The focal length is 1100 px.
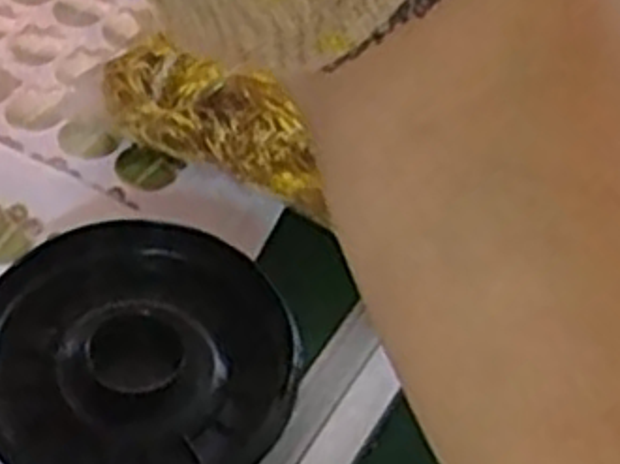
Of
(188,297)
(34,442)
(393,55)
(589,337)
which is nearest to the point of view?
(589,337)

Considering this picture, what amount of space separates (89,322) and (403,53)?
0.879 ft

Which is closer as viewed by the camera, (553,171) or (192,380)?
(553,171)

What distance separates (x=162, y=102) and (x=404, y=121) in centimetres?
30.4

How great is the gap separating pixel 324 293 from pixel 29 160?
0.172 metres

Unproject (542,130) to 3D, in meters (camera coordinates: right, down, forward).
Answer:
(0.053, -0.023, 0.255)

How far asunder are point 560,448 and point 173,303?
0.971ft

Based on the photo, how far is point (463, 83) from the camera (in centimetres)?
26.2

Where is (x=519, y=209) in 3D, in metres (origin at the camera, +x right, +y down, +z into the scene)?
(0.048, -0.005, 0.254)

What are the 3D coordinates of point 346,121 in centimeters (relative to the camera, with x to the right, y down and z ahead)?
(0.9, -2.8, 28.4)

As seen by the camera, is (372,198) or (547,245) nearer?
(547,245)

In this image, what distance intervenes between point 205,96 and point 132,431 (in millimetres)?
171

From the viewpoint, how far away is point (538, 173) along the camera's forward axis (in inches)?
9.99

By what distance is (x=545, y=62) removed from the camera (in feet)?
0.846

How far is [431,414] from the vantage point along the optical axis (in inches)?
10.85

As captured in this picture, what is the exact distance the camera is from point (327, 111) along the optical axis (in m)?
0.290

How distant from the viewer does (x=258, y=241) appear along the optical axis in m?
0.577

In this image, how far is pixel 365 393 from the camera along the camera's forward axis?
1.592ft

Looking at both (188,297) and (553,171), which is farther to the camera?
(188,297)

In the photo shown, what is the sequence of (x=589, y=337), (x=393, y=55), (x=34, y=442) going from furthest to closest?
(x=34, y=442)
(x=393, y=55)
(x=589, y=337)

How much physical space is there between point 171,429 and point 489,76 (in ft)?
0.888

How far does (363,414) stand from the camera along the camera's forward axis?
0.481m

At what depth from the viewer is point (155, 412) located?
1.573 feet
